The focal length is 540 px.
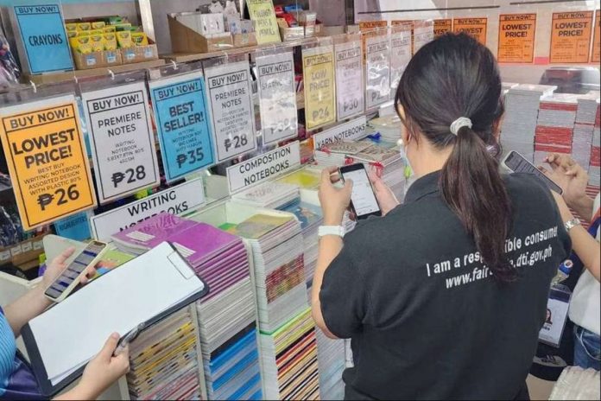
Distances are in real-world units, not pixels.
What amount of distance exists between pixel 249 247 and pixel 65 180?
0.61 m

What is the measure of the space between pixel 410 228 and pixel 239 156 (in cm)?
122

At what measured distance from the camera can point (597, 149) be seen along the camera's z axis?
1.33 metres

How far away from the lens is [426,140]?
1.15 m

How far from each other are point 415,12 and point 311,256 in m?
1.20

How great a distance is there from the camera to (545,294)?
1196 millimetres

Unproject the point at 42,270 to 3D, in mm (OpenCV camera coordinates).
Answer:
(-877, 236, 1831)

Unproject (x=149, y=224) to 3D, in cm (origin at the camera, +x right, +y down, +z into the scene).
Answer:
(-49, 8, 174)

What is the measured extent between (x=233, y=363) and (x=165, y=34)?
8.21ft

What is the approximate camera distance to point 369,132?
105 inches

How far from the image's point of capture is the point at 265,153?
2.21 m

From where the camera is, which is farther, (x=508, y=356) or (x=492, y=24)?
(x=492, y=24)

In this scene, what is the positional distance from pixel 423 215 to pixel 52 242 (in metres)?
1.26

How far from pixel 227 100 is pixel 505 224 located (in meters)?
1.25

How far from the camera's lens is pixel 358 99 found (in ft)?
8.57

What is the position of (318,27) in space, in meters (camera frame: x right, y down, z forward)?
(0.10, -1.00, 3.09)

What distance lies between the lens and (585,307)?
1199mm

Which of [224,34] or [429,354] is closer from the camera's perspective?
[429,354]

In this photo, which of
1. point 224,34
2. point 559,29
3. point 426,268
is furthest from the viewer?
point 224,34

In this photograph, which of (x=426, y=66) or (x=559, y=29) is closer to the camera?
(x=426, y=66)

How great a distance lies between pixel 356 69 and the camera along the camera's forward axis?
2.54 m

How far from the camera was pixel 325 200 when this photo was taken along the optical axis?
153 cm

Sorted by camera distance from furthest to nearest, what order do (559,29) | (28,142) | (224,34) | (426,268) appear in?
(224,34)
(559,29)
(28,142)
(426,268)
